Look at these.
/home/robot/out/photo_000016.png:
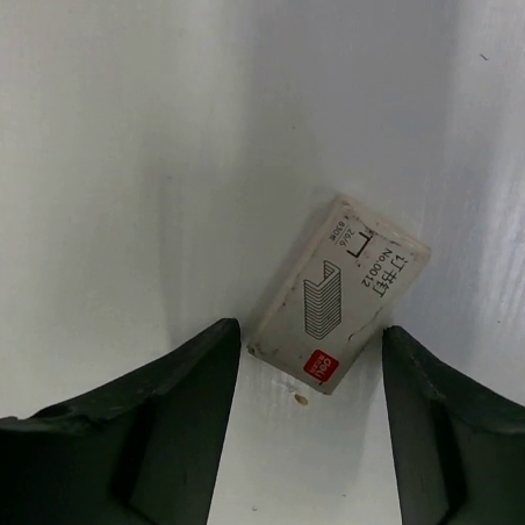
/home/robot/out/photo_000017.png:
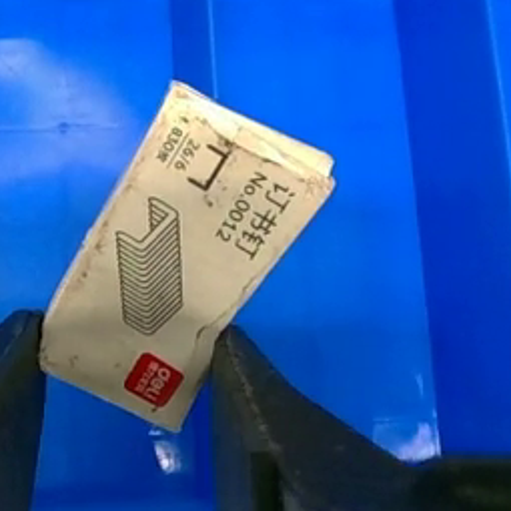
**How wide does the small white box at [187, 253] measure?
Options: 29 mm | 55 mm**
29 mm

